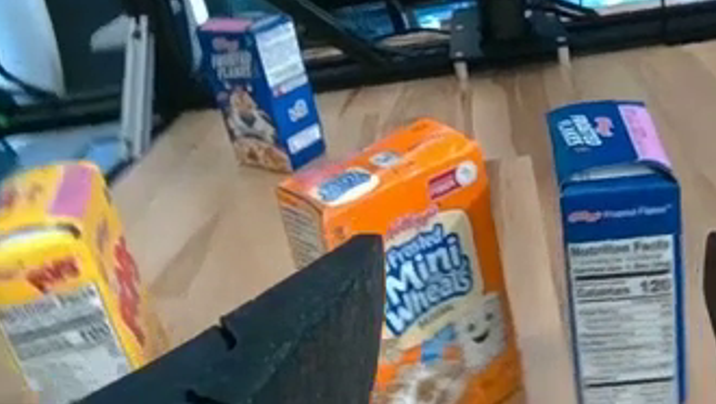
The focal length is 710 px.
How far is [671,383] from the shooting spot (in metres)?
0.258

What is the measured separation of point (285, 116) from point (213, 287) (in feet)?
0.544

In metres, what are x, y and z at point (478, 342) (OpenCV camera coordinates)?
(0.052, 0.059, 0.301)

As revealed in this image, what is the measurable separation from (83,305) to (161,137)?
476mm

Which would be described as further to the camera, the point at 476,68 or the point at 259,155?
the point at 476,68

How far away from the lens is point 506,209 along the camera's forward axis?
0.470 m

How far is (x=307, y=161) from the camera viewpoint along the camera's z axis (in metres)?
0.607

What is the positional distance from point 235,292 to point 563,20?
0.486m

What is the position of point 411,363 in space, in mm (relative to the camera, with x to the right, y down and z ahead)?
(22, 64, 288)

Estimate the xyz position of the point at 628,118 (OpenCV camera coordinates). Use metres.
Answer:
(0.105, -0.032, 0.260)

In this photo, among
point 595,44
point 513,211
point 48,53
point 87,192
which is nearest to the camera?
point 87,192

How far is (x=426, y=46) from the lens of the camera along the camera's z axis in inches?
30.59

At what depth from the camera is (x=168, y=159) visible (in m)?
0.693

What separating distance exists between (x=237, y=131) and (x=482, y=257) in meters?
0.375

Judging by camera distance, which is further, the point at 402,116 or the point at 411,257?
the point at 402,116

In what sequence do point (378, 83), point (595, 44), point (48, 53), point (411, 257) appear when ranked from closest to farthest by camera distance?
point (411, 257) → point (595, 44) → point (378, 83) → point (48, 53)

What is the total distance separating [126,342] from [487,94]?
1.462ft

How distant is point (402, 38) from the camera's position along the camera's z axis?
86.0 cm

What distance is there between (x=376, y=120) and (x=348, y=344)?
58.8cm

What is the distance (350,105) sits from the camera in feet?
2.375

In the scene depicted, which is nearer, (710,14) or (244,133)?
(244,133)

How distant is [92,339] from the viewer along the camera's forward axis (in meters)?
0.305

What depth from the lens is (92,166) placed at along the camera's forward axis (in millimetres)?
344
